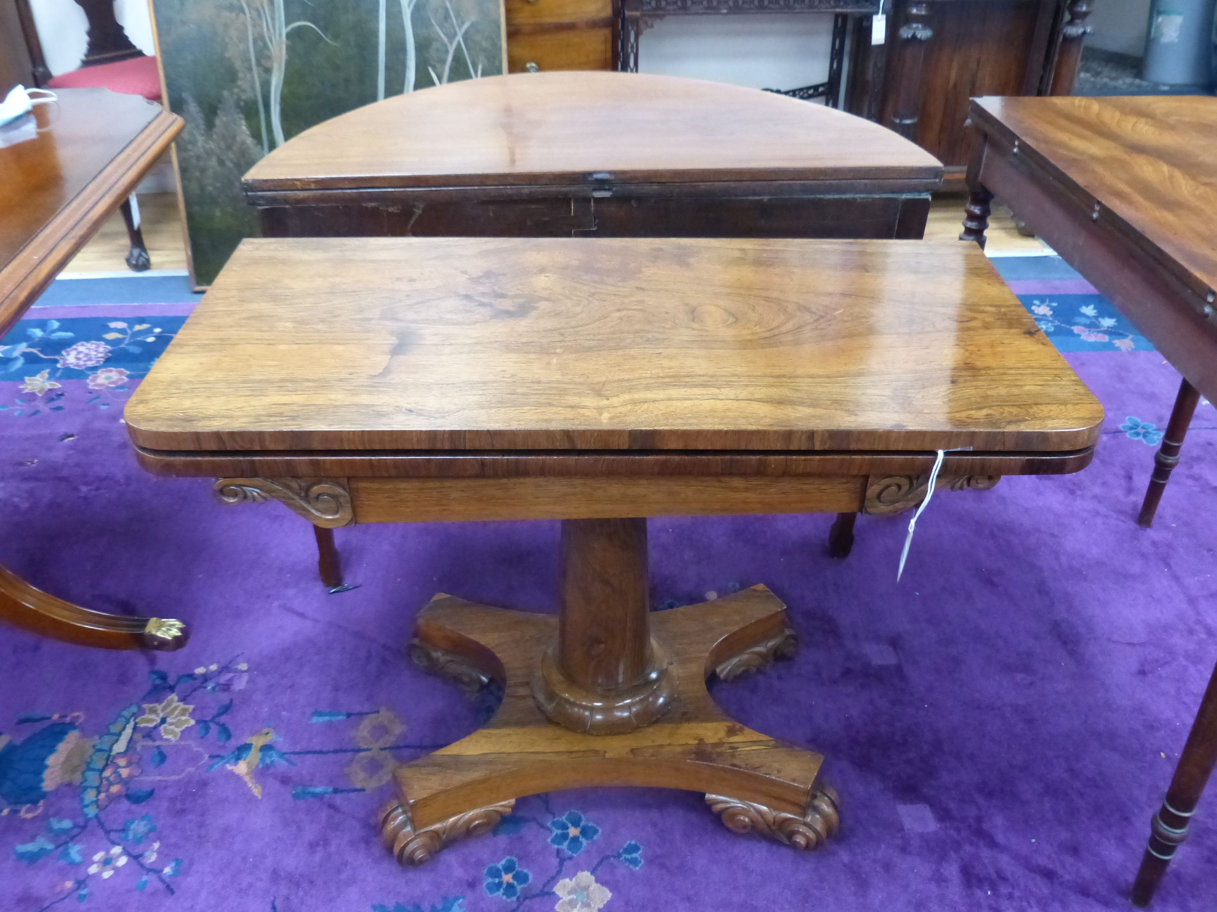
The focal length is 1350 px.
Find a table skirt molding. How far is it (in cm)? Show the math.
Pixel: (578, 496)
Opposite edges: (219, 496), (998, 478)
Apparent size = √((998 − 219)² + (496 − 478)²) = 779 px
Actual size ≈ 72.6 cm
Depth = focal length × actual size ÷ apparent size = 1350 × 72.6 ÷ 779 = 125.8 cm
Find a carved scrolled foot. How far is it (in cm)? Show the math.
Pixel: (436, 833)
Opposite edges: (385, 840), (510, 812)
Apparent size = √((510 − 385)² + (840 − 812)²) = 128 px
Actual size ≈ 15.0 cm
Depth = focal length × actual size ÷ apparent size = 1350 × 15.0 ÷ 128 = 158.2 cm
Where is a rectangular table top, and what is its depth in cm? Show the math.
Pixel: (609, 348)
Opposite edges: (163, 355), (1076, 377)
Apparent size = √((1076 − 163)² + (377 − 355)²) = 913 px
Actual size ≈ 88.8 cm
Depth = focal length × actual size ÷ apparent size = 1350 × 88.8 ÷ 913 = 131.3 cm
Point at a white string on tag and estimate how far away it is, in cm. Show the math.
Pixel: (919, 512)
Opposite edges: (896, 580), (943, 450)
Apparent size = √((943 − 896)² + (580 − 450)²) = 138 px
Actual size ≈ 12.5 cm
Depth = focal length × actual size ÷ apparent size = 1350 × 12.5 ÷ 138 = 122.3 cm
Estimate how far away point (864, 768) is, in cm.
170.7
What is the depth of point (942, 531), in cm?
217.8
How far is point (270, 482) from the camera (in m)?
1.24
